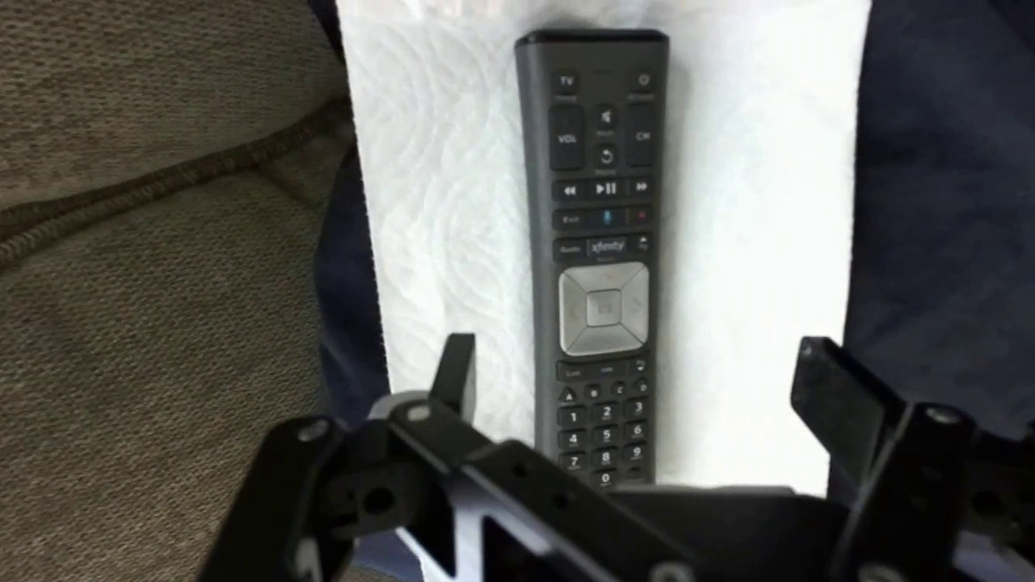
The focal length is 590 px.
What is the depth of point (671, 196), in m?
0.219
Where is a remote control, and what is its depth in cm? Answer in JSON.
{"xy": [591, 71], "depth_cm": 19.0}
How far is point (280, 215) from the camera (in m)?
0.295
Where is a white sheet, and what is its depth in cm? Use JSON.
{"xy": [766, 55], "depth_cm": 20.2}
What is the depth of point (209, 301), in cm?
26.9
